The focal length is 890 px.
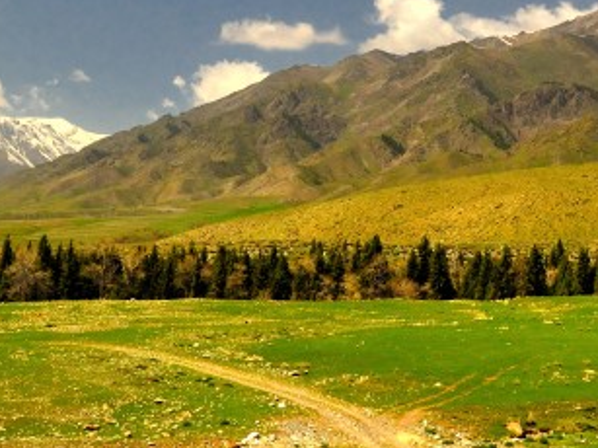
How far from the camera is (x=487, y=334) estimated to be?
78.9 meters

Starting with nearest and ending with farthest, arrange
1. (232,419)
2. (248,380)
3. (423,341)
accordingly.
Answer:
1. (232,419)
2. (248,380)
3. (423,341)

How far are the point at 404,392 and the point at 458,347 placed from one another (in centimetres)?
1500

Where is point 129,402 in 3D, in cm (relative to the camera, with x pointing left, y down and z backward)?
(970, 1035, -5472)

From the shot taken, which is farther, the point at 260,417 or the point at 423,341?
the point at 423,341

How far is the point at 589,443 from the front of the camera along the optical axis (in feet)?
143

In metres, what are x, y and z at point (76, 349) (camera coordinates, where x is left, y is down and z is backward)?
(17.81, 10.12, -76.24)

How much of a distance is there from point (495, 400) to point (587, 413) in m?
5.78

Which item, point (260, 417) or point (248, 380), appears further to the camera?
point (248, 380)

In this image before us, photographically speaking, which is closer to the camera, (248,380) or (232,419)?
(232,419)

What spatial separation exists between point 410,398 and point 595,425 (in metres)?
12.5

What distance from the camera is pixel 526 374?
59314 millimetres

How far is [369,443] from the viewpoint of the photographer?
46.3m

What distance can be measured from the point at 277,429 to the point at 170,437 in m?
5.59

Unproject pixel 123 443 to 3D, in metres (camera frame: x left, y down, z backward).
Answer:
(8.34, 10.59, -45.74)

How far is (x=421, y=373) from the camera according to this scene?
204 feet

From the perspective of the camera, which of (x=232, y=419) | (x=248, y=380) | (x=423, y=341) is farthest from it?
(x=423, y=341)

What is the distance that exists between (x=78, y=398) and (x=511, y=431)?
25.4 m

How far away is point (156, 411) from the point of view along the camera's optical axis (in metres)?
52.6

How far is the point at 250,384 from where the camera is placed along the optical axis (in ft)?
200

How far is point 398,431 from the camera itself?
4905 cm

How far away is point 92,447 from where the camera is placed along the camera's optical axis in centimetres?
4488

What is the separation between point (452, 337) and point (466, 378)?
17.6 m
